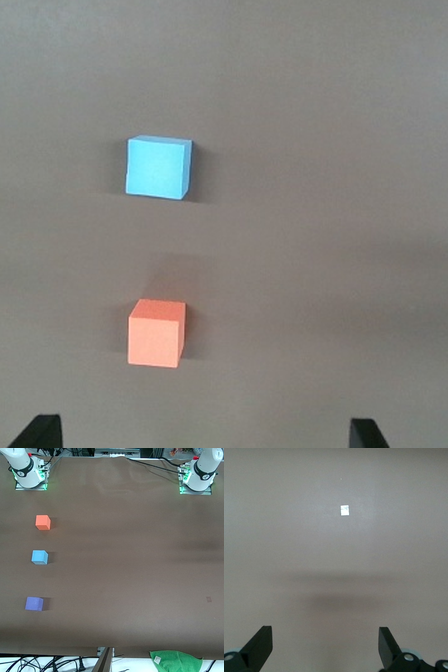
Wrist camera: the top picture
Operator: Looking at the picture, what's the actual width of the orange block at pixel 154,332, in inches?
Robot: 2.7 in.
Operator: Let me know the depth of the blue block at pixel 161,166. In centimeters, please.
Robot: 52.4 cm.
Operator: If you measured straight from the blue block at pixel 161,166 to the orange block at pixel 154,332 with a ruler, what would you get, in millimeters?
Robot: 197 mm.
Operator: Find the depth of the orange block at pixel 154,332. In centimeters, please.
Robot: 58.3 cm.
